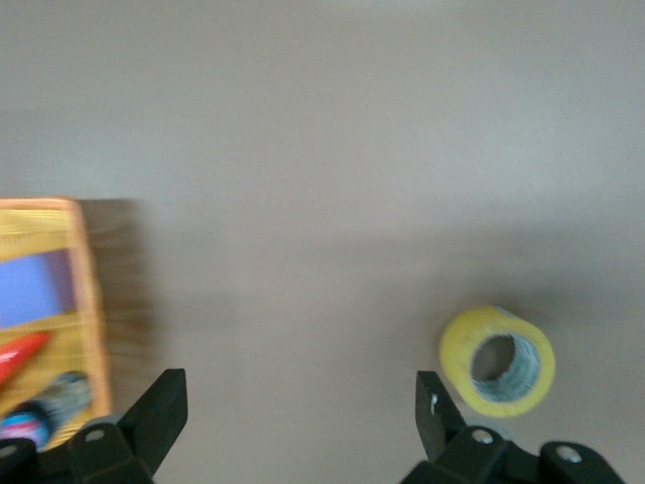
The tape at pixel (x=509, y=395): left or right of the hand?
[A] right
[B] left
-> A
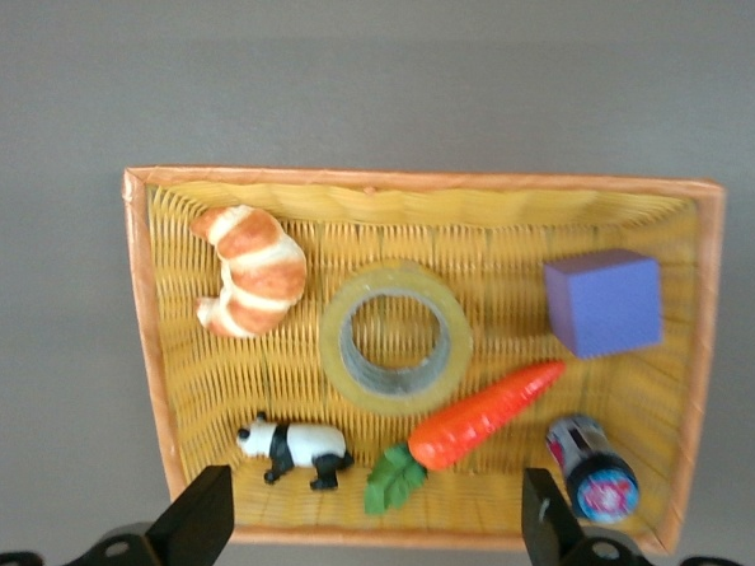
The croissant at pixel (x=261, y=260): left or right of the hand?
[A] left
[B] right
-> A
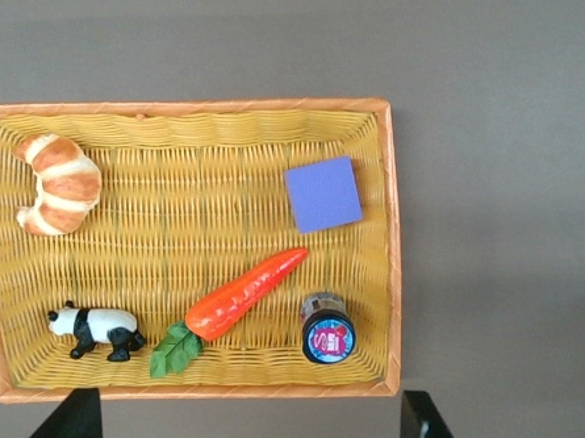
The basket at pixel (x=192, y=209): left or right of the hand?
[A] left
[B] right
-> A
